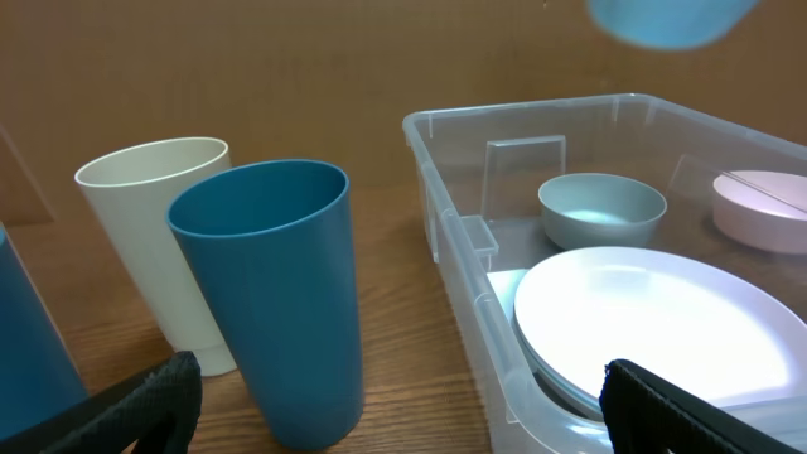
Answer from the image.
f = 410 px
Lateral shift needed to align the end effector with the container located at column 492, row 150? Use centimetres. Best guess: 9.7 cm to the right.
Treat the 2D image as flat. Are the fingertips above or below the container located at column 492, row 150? The fingertips appear below the container located at column 492, row 150 in the 2D image.
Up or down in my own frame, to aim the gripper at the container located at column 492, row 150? The gripper should go down.
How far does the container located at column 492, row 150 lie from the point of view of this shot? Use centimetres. That's 45.9 cm.
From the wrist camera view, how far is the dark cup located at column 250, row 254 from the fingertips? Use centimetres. Looks like 10.4 cm.
